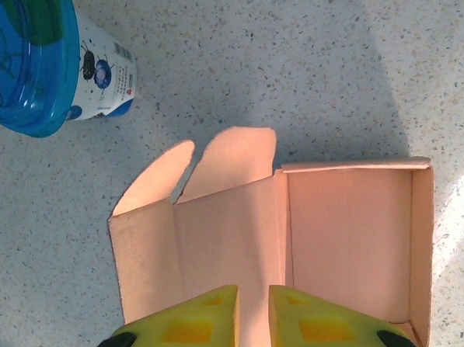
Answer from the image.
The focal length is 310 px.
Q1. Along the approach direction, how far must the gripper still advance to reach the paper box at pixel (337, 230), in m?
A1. 0.151 metres

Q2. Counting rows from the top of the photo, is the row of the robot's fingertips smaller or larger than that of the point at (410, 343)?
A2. Smaller

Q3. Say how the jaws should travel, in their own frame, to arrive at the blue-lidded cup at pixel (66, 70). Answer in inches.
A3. Left by 4.4 inches, up by 2.2 inches and forward by 5.0 inches

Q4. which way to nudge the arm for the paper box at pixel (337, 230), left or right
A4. Right

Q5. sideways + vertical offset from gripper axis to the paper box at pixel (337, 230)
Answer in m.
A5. Right by 0.073 metres and down by 0.075 metres

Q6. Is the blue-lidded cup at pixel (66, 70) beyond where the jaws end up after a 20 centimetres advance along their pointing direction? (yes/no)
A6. No

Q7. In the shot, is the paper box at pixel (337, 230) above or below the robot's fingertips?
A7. Above

